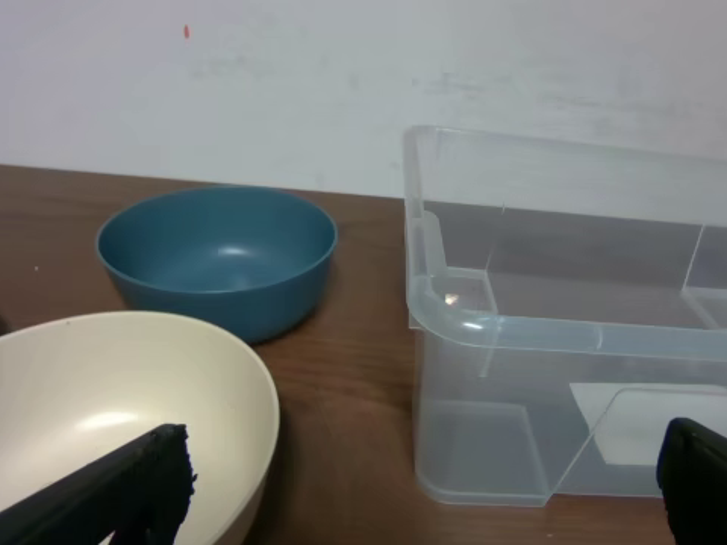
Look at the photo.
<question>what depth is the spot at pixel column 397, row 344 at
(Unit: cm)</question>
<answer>37.0cm.</answer>
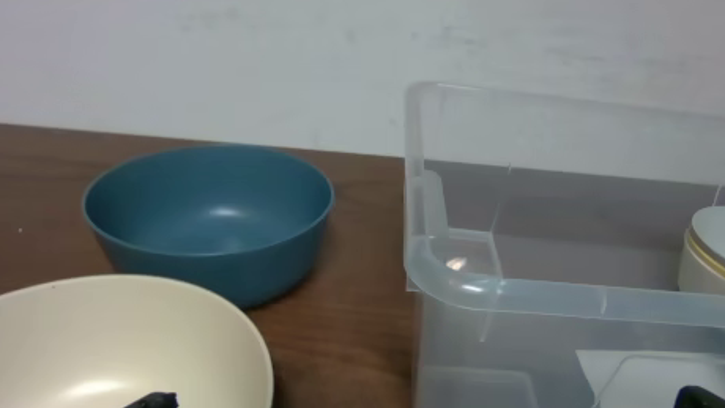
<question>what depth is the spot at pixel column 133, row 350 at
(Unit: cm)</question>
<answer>28.9cm.</answer>
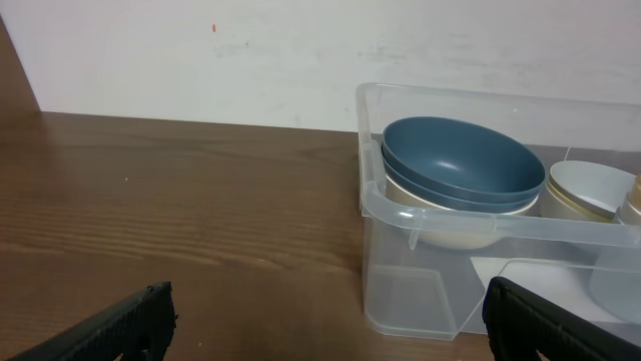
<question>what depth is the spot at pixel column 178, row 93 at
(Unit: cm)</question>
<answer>59.0cm.</answer>
